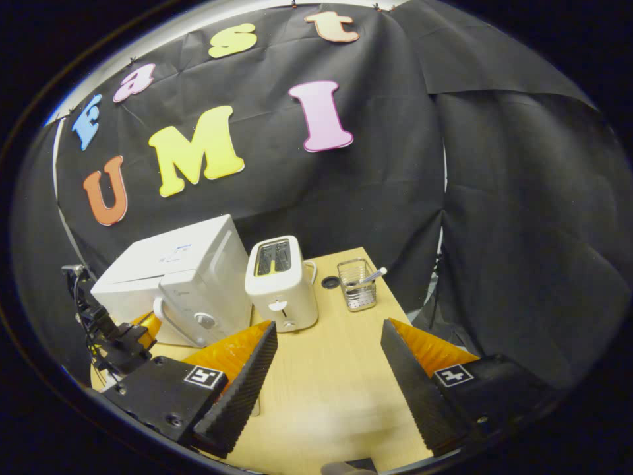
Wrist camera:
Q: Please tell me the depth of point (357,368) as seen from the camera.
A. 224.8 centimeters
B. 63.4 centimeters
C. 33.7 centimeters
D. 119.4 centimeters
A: C
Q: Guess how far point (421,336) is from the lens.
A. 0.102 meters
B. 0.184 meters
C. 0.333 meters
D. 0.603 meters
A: A
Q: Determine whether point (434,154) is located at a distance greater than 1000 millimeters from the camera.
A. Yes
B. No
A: B
